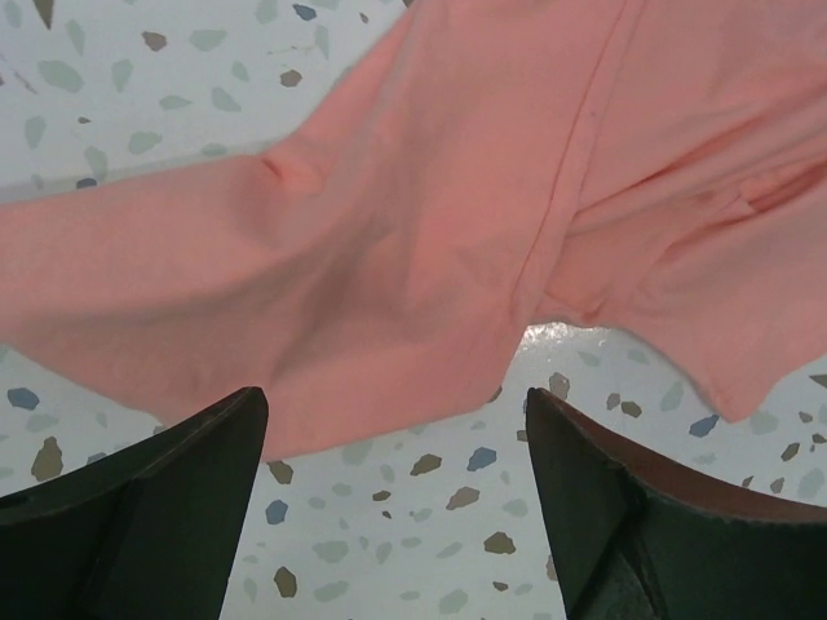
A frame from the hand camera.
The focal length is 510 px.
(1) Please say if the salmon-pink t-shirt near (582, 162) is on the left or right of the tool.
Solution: right
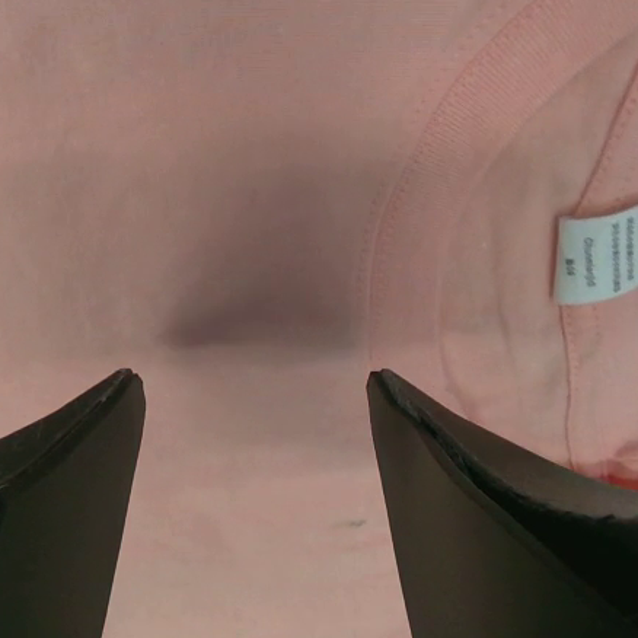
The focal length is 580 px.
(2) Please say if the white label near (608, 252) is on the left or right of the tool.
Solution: right
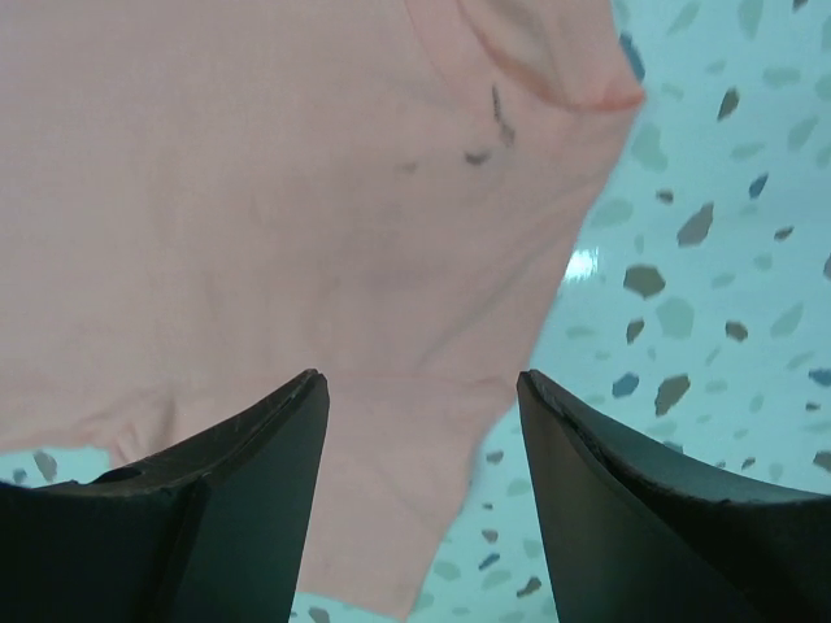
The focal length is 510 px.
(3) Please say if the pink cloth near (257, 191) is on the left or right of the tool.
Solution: left
